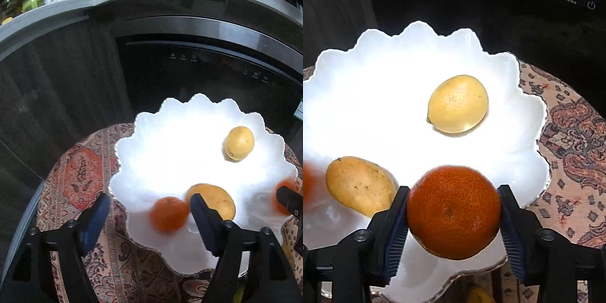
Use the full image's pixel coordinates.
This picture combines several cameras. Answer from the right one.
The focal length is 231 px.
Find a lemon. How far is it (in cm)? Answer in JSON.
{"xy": [457, 103], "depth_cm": 20.9}
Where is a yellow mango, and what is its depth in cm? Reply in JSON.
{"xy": [358, 185], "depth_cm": 18.4}
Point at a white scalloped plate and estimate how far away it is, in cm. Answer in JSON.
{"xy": [375, 97], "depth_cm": 26.7}
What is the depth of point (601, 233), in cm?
18.1
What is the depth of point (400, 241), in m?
0.088
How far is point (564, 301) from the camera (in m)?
0.045
